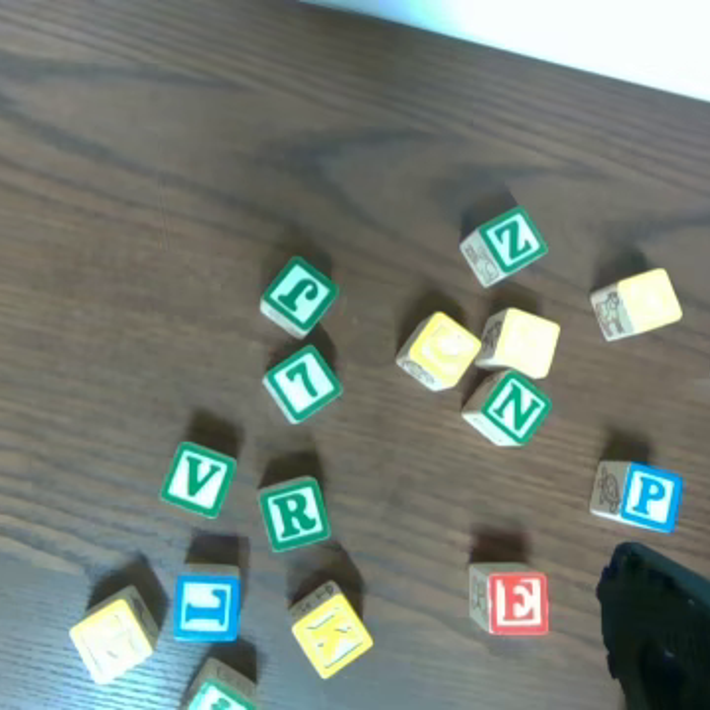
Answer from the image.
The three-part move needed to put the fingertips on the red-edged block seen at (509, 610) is 11.1 cm to the right, 18.4 cm down and 16.1 cm forward.
